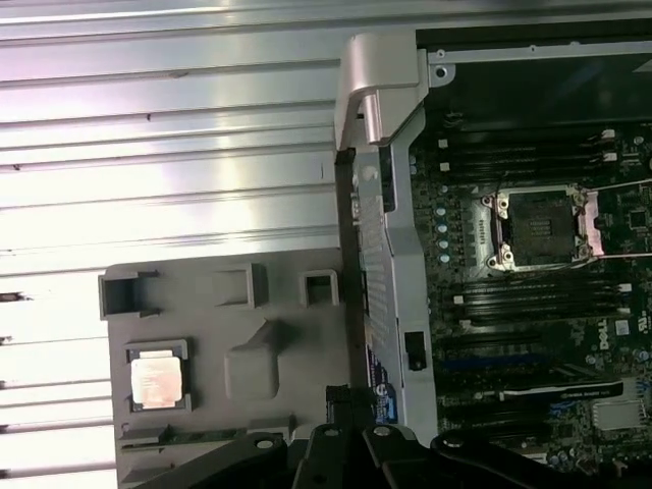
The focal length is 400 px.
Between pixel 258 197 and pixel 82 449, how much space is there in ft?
0.925

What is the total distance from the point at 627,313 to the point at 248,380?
1.098 ft

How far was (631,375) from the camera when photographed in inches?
14.15

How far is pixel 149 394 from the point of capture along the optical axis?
34.6cm

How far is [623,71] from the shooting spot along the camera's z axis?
251 mm

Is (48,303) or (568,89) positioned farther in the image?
(48,303)

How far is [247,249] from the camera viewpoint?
0.374 metres

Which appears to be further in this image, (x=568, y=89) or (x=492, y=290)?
(x=492, y=290)

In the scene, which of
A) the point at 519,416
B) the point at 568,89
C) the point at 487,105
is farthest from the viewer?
the point at 519,416

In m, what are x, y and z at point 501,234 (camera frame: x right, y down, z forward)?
(0.156, -0.013, 0.356)

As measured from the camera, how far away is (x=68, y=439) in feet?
1.194

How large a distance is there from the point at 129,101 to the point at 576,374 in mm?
448

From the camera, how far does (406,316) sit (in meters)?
0.206

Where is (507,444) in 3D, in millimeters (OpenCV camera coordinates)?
(160, 171, 350)

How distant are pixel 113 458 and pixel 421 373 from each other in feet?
1.040

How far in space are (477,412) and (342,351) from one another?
0.421ft

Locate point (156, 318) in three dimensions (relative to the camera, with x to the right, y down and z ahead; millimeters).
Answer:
(-154, 62, 363)

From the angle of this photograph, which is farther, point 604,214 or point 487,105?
point 604,214

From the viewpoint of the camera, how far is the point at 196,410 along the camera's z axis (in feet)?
1.182

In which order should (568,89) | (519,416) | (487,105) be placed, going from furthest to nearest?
(519,416)
(487,105)
(568,89)

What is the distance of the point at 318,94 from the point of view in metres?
0.381

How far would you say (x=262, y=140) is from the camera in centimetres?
37.9

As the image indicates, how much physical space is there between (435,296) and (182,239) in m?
0.236
